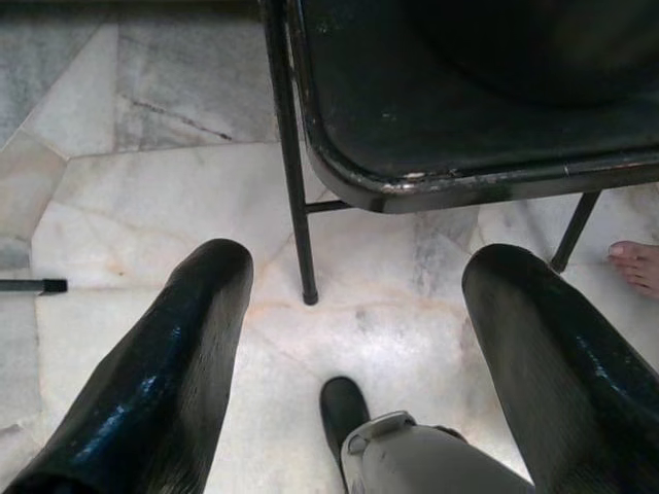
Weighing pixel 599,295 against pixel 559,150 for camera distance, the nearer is pixel 559,150.
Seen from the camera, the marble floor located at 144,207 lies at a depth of 689 millimetres.
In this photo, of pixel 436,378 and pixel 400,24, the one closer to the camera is pixel 400,24.
